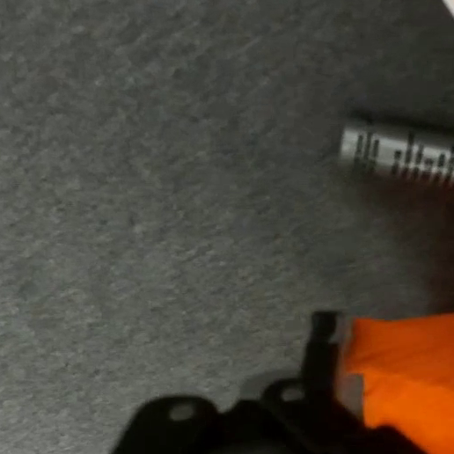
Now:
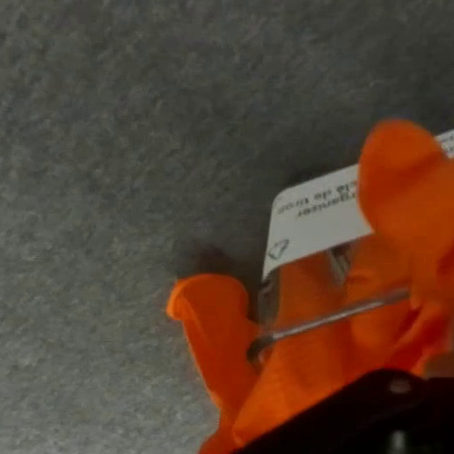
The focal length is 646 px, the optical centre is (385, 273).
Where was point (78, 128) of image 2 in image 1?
[299, 308]
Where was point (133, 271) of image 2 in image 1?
hidden
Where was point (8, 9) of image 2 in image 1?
[290, 218]
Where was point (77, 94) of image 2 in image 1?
[312, 285]
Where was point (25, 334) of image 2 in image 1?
hidden
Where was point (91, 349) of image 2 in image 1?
out of view
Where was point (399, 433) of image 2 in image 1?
on the gripper
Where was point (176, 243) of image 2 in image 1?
hidden
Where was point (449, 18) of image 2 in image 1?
out of view
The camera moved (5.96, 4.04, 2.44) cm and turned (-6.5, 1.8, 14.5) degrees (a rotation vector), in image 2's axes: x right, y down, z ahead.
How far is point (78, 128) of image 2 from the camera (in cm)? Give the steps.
Match in image 1: (299, 308)
Lens distortion: small
Corrected for the turn = (299, 308) rotated by (6.5, -1.8, -14.5) degrees = (281, 258)
Shift in x = 281 − 78 = 203 px
Pixels from centre = 281 − 385 = -104 px
Depth = (focal length × move right − pixels from centre × move ahead) / shift = (646 × 5.96 − (-104) × 2.44) / 203 = (3850.16 − (-253.76)) / 203 = 4103.92 / 203 = 20.2 cm
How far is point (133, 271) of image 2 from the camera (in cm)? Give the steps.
Match in image 1: hidden, so can't triangulate
Depth ≈ 24.8 cm
